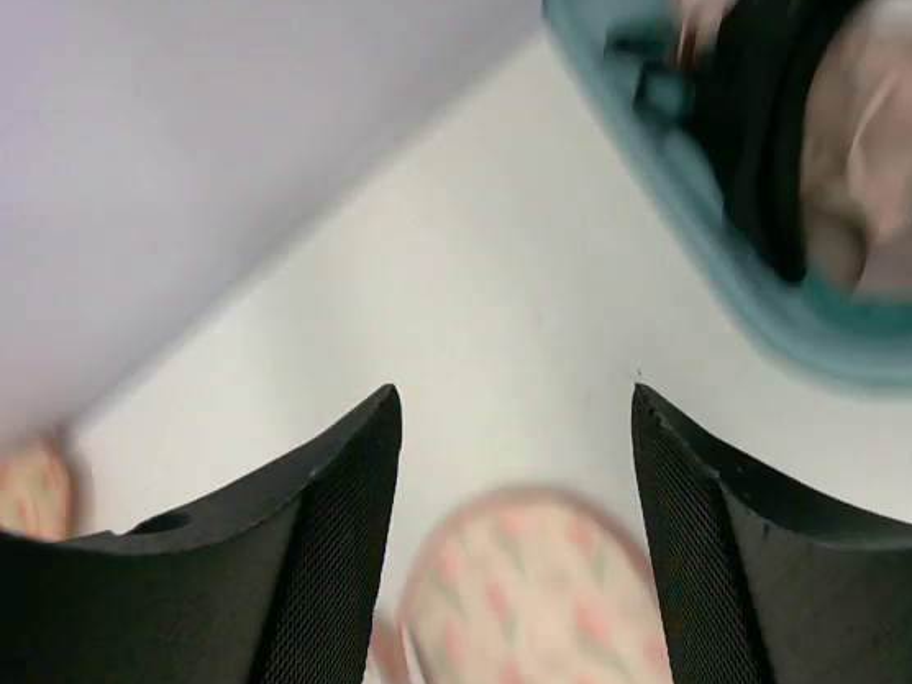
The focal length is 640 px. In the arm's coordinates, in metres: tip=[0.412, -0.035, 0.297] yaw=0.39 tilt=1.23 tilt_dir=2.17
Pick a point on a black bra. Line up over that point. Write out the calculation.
Black bra: at (771, 92)
Spot straight below the gripper: (747, 466)
Gap right in the picture: about 0.052 m
Gap up in the picture: about 0.172 m
Picture right, in the arm's axes = (cos(yaw), sin(yaw)) = (cos(0.39), sin(0.39)) = (0.925, 0.380)
Picture up, in the arm's axes = (-sin(yaw), cos(yaw)) = (-0.380, 0.925)
Move = gap right * picture right + gap up * picture up = 0.052 * (0.925, 0.380) + 0.172 * (-0.380, 0.925) = (-0.017, 0.179) m
Goal = tip + move = (0.412, -0.035) + (-0.017, 0.179) = (0.395, 0.144) m
Distance to move = sqrt((-0.017)^2 + 0.179^2) = 0.180 m
Already lined up (within 0.02 m)? 0.180 >= 0.02, so no
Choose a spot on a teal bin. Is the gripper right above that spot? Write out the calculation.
Teal bin: at (886, 356)
Spot straight below the gripper: (747, 466)
Gap right in the picture: about 0.082 m
Gap up in the picture: about 0.044 m
Picture right, in the arm's axes = (cos(yaw), sin(yaw)) = (cos(0.39), sin(0.39)) = (0.925, 0.380)
Picture up, in the arm's axes = (-sin(yaw), cos(yaw)) = (-0.380, 0.925)
Move = gap right * picture right + gap up * picture up = 0.082 * (0.925, 0.380) + 0.044 * (-0.380, 0.925) = (0.059, 0.072) m
Goal = tip + move = (0.412, -0.035) + (0.059, 0.072) = (0.471, 0.037) m
Distance to move = sqrt(0.059^2 + 0.072^2) = 0.093 m
Lined up (within 0.02 m)? 0.093 >= 0.02, so no
